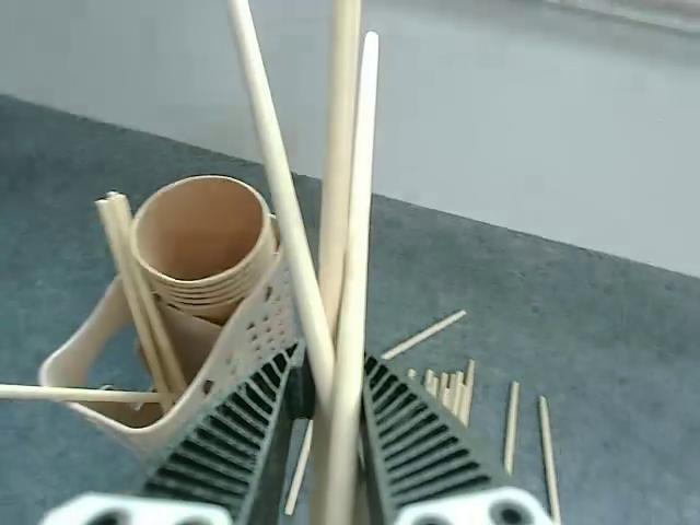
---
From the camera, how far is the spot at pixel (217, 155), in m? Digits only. 0.622
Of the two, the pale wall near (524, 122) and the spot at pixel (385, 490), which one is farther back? pale wall near (524, 122)
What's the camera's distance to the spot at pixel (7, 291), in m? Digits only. 0.483
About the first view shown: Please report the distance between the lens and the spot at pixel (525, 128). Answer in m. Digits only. 0.454
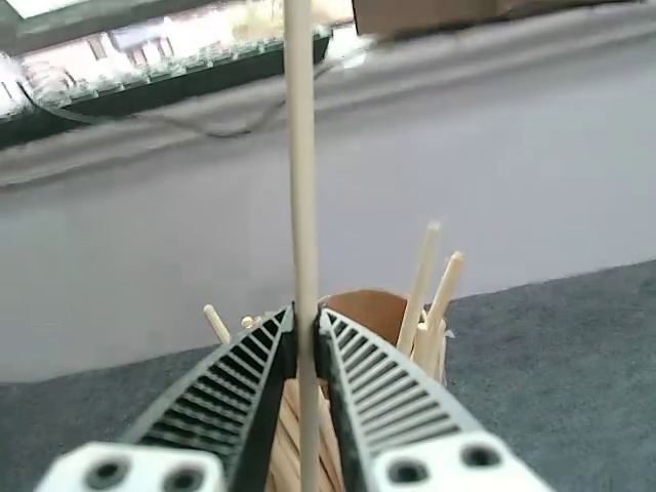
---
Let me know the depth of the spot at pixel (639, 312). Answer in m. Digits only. 0.422
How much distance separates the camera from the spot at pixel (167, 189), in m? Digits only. 0.451
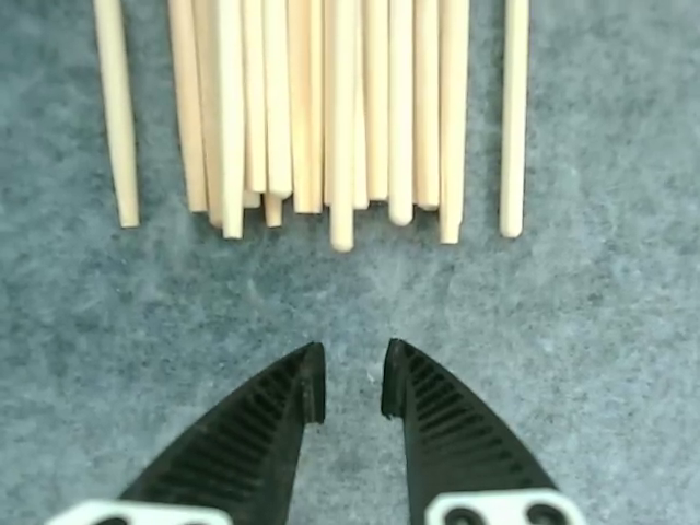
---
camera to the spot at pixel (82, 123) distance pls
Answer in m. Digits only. 0.120
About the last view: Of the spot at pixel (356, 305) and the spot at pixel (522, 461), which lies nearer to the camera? spot at pixel (522, 461)
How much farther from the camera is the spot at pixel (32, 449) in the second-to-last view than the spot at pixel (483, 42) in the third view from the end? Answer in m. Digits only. 0.087
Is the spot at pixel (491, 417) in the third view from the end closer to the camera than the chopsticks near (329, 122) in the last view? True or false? false
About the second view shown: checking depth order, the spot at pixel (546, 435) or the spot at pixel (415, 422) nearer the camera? spot at pixel (415, 422)
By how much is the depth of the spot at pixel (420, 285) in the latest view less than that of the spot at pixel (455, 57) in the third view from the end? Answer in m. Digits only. 0.293
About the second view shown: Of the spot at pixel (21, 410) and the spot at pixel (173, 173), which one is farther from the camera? spot at pixel (21, 410)
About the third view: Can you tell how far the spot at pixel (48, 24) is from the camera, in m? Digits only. 0.119
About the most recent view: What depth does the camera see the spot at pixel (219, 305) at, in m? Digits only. 0.125
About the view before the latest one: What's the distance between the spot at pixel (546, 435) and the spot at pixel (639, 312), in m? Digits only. 0.160
